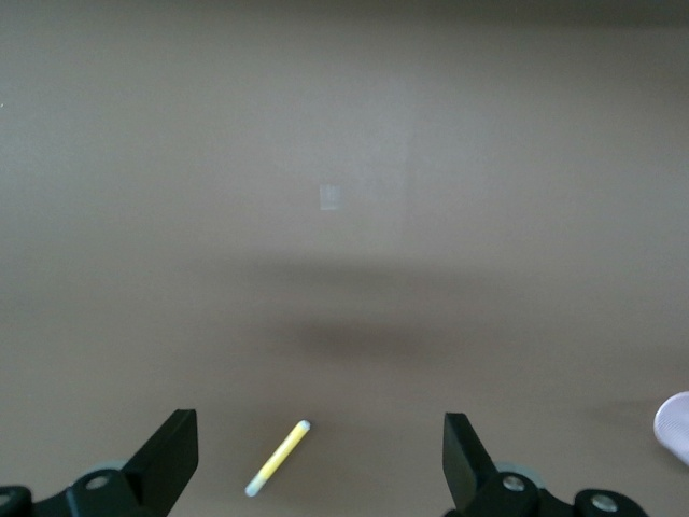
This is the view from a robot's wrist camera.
Prompt: Does the camera see the surface at column 596, row 57 at a greater distance than the surface at column 494, row 490?
[A] Yes
[B] No
Response: [A]

Prompt: Compute the depth of the surface at column 110, row 295 in camera coordinates.
[A] 54.3 cm
[B] 116.3 cm
[C] 249.1 cm
Response: [A]

Prompt: Tell me how far into the scene the surface at column 454, row 409 sits, measured from the camera.
[A] 54.4 cm
[B] 334.3 cm
[C] 99.6 cm
[D] 182.5 cm
Response: [A]

